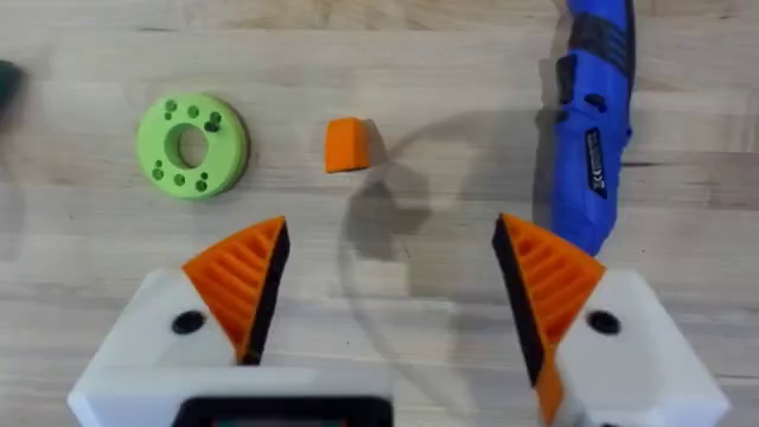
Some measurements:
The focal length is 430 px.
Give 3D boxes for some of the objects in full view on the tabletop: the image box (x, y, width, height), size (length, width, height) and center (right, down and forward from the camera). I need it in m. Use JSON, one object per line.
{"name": "orange block", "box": [325, 117, 45, 56], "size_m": [0.038, 0.024, 0.088], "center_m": [-0.021, -0.051, 0.322]}
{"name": "green plastic ring", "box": [138, 94, 110, 105], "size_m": [0.091, 0.082, 0.022], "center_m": [-0.155, -0.056, 0.367]}

